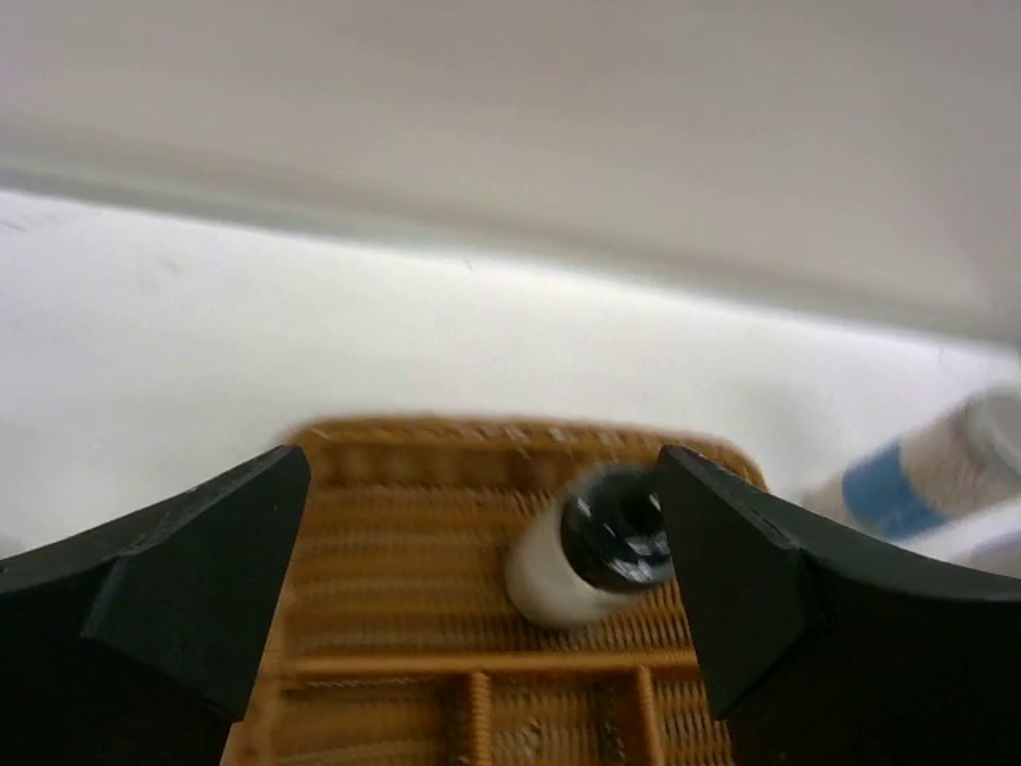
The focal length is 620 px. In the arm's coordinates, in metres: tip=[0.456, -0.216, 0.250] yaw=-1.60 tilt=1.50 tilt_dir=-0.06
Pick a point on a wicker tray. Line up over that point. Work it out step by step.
Wicker tray: pixel (399, 506)
Where the gripper would land: (366, 658)
Offset right in the image ≈ 0.010 m
Offset up in the image ≈ 0.085 m
Image right, in the arm's axes = (cos(yaw), sin(yaw)) = (cos(-1.60), sin(-1.60)) = (-0.029, -1.000)
Image up, in the arm's axes = (-sin(yaw), cos(yaw)) = (1.000, -0.029)
Move = offset right * image right + offset up * image up = 0.010 * (-0.029, -1.000) + 0.085 * (1.000, -0.029) = (0.085, -0.012) m
Target = tip + move = (0.456, -0.216) + (0.085, -0.012) = (0.541, -0.228) m
Distance to move = sqrt(0.085^2 + (-0.012)^2) = 0.086 m
Lined up before the move (within 0.02 m)? 0.086 >= 0.02, so no
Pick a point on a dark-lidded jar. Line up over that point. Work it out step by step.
Dark-lidded jar: pixel (586, 559)
Where the gripper would land: (366, 658)
Offset right in the image ≈ 0.084 m
Offset up in the image ≈ 0.027 m
Image right, in the arm's axes = (cos(yaw), sin(yaw)) = (cos(-1.60), sin(-1.60)) = (-0.029, -1.000)
Image up, in the arm's axes = (-sin(yaw), cos(yaw)) = (1.000, -0.029)
Move = offset right * image right + offset up * image up = 0.084 * (-0.029, -1.000) + 0.027 * (1.000, -0.029) = (0.025, -0.085) m
Target = tip + move = (0.456, -0.216) + (0.025, -0.085) = (0.481, -0.301) m
Distance to move = sqrt(0.025^2 + (-0.085)^2) = 0.089 m
Lined up before the move (within 0.02 m)? 0.089 >= 0.02, so no
